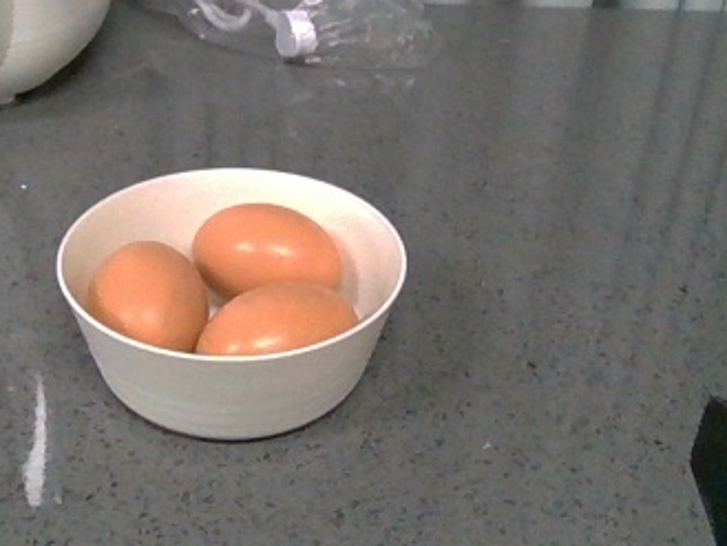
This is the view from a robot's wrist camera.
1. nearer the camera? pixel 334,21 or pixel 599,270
Pixel 599,270
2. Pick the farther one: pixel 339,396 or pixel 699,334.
Pixel 699,334
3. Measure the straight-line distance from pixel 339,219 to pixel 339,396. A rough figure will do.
7 cm
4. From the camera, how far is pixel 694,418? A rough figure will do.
32 cm
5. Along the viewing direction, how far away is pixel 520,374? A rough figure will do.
33 cm
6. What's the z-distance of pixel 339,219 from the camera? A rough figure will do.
34 cm
